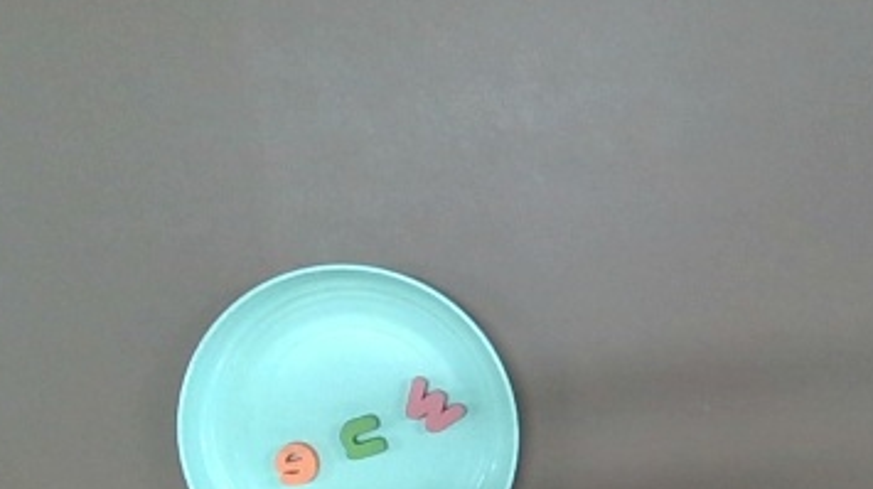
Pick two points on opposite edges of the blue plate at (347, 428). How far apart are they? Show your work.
True size ≈ 19.7 cm
Edges: (178, 432), (517, 432)
Apparent size = 517 - 178 = 339 px
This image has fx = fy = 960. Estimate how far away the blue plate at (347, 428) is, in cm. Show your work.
Depth = focal length × true size / apparent size = 960 × 19.7 / 339 = 55.8 cm
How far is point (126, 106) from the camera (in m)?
0.552
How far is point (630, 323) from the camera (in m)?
0.561
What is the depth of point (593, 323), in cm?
56.1
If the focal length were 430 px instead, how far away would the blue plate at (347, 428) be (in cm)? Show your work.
Depth = focal length × true size / apparent size = 430 × 19.7 / 339 = 25.0 cm
